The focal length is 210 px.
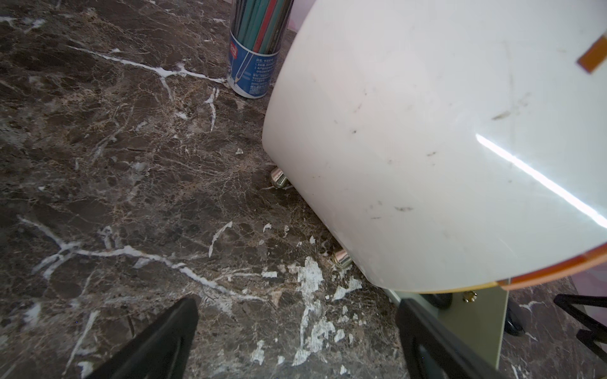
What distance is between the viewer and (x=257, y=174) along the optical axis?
0.283 meters

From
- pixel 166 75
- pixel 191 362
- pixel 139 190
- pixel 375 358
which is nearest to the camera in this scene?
pixel 191 362

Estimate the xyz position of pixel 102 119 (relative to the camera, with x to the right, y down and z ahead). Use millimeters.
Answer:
(-219, -74, 240)

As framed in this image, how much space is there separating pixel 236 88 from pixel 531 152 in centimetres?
31.2

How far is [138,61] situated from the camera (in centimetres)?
28.1

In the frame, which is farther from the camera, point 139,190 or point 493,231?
point 139,190

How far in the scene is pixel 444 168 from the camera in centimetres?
10.4

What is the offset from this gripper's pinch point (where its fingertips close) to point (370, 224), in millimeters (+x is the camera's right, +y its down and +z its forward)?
(51, -27, 53)

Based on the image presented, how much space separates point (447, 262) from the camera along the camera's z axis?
0.123 m

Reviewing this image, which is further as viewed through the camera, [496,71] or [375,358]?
[375,358]

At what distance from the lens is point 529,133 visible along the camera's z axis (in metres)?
0.086

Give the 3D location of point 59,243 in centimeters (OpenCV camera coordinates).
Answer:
(-21.2, 4.6, 19.0)

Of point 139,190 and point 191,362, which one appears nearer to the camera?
point 191,362

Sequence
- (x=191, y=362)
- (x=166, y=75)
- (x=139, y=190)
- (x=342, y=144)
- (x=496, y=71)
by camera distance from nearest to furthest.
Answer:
(x=496, y=71) → (x=342, y=144) → (x=191, y=362) → (x=139, y=190) → (x=166, y=75)

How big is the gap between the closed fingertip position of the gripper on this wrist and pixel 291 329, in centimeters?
16.5

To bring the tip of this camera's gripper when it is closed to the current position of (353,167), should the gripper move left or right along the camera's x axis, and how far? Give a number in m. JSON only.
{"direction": "right", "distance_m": 0.036}

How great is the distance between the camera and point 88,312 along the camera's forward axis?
0.181 meters

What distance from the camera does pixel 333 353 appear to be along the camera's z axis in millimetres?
238

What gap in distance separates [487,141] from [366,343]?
0.829 feet

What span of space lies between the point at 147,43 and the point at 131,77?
2.49 inches

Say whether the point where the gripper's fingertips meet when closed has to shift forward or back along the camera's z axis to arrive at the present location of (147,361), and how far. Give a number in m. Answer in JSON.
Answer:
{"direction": "back", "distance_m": 0.030}

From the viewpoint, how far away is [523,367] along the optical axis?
328 millimetres

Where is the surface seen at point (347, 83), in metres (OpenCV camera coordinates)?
(0.027, -0.053, 0.115)

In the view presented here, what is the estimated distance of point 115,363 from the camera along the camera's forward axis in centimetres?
6.1

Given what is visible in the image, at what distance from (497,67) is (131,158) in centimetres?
30.5

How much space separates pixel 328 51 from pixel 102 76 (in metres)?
0.295
